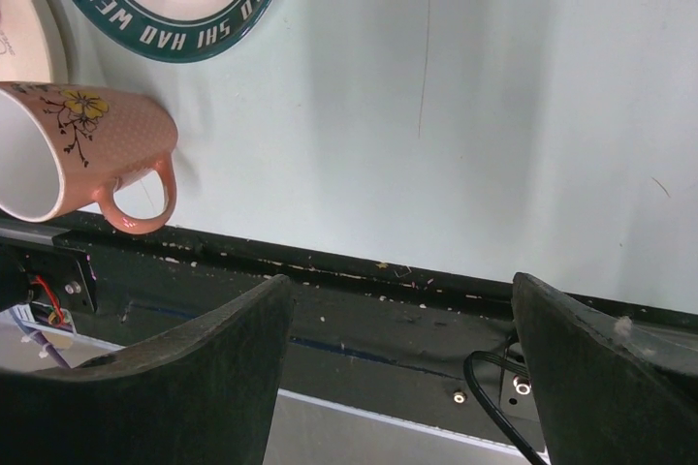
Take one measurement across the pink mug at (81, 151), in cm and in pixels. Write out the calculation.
Physical span ≈ 7.9 cm
Edge pixels: (77, 209), (86, 86)
Span in the image = √((86 − 77)² + (209 − 86)²) = 123 px
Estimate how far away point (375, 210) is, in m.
0.302
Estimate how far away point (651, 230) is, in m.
0.252
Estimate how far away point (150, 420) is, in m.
0.066
